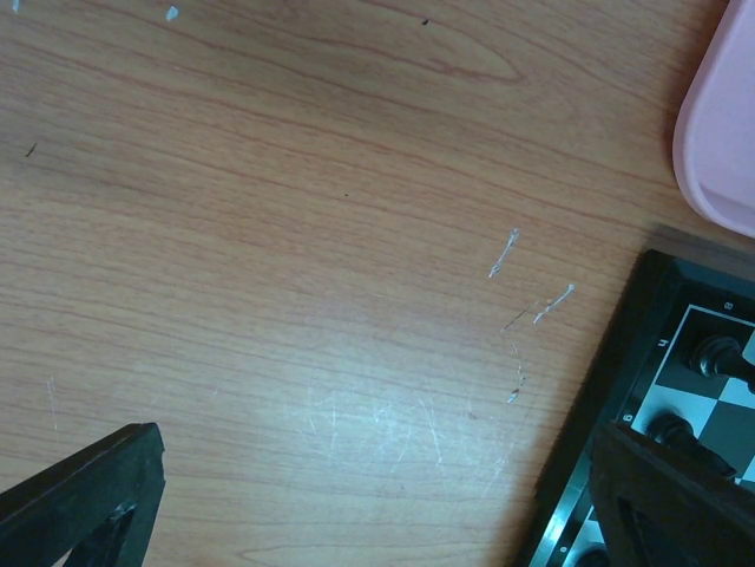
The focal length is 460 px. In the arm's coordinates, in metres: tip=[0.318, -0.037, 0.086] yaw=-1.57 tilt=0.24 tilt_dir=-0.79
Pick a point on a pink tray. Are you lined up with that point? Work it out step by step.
Pink tray: pixel (714, 135)
Spot straight below the gripper: (340, 328)
Offset right in the picture ≈ 0.136 m
Offset up in the picture ≈ 0.067 m
Picture right, in the arm's axes = (cos(yaw), sin(yaw)) = (cos(-1.57), sin(-1.57)) = (0.001, -1.000)
Picture up, in the arm's axes = (-sin(yaw), cos(yaw)) = (1.000, 0.001)
Move = offset right × picture right + offset up × picture up = 0.136 × (0.001, -1.000) + 0.067 × (1.000, 0.001) = (0.067, -0.136) m
Goal = tip + move = (0.318, -0.037) + (0.067, -0.136) = (0.385, -0.173) m
Distance to move = √(0.067² + (-0.136)²) = 0.152 m
Lined up (within 0.02 m)? 0.152 ≥ 0.02, so no
